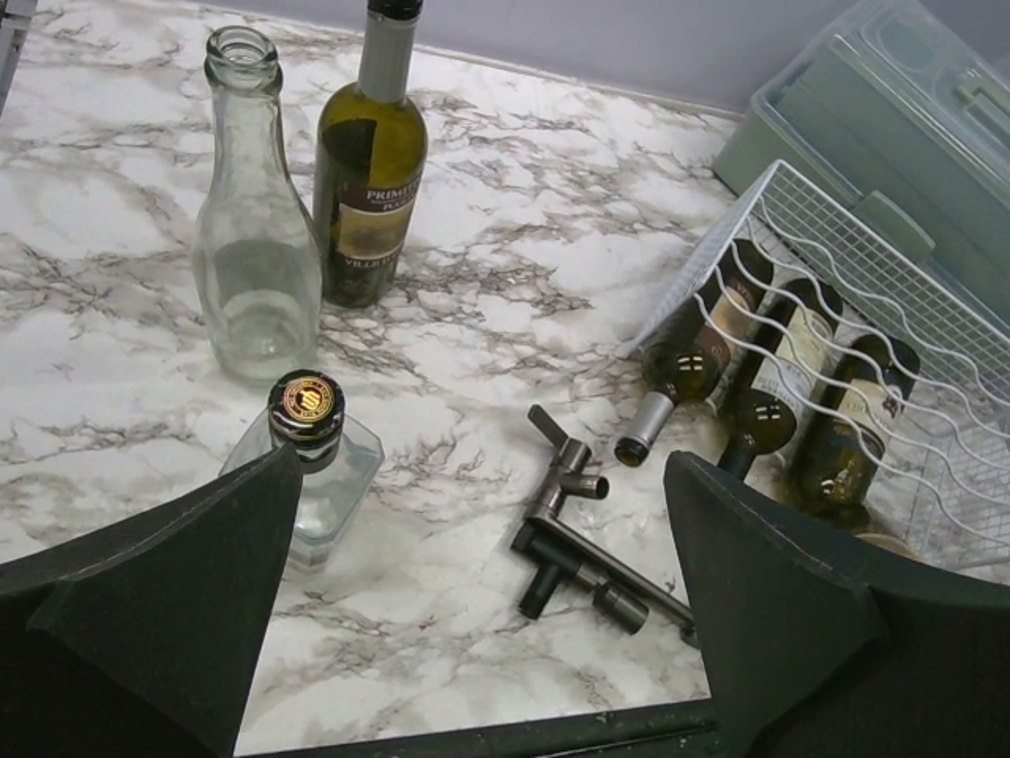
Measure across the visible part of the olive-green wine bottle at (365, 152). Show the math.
Actual size ~ 7.1 cm
Edges: (318, 150), (425, 156)
Apparent size = sqrt((425 - 318)**2 + (156 - 150)**2) = 107 px
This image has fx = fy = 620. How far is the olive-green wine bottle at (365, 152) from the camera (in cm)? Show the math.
Depth = focal length * actual size / apparent size = 620 * 7.1 / 107 = 41.1 cm
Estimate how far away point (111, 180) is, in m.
0.541
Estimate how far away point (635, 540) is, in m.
0.562
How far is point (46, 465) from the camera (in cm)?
44.2
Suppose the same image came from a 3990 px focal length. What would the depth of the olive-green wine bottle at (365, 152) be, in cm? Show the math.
Depth = focal length * actual size / apparent size = 3990 * 7.1 / 107 = 264.8 cm
